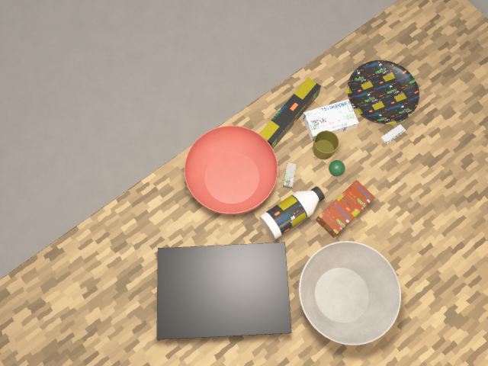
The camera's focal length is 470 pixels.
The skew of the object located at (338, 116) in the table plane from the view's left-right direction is 18°.
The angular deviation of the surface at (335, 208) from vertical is 90°.
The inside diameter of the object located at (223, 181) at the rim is 18.5 cm.
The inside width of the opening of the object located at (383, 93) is 15.1 cm.
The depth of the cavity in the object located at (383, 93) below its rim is 1.2 cm.
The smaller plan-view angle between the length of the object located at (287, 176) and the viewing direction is 12°.
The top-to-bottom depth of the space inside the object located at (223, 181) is 5.7 cm.
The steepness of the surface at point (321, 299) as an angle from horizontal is 0°.
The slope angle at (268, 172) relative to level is 45°.
